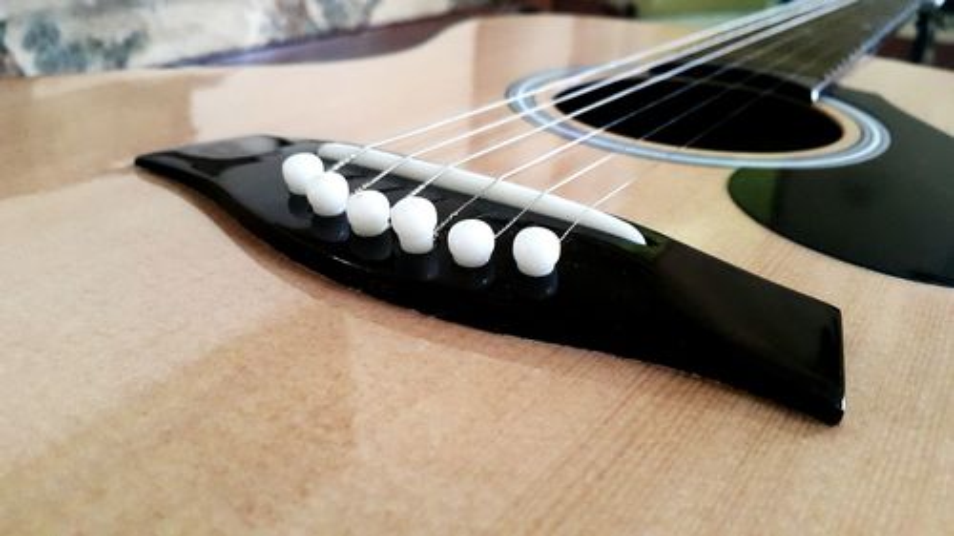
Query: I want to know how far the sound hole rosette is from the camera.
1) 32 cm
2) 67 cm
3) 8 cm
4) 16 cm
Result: 1
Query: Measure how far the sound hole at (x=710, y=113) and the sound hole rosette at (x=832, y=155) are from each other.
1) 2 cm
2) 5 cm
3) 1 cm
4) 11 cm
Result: 2
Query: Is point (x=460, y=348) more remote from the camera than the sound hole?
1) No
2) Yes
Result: 1
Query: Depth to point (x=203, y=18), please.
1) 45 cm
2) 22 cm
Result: 1
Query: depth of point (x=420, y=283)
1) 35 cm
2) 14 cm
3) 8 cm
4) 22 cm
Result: 4
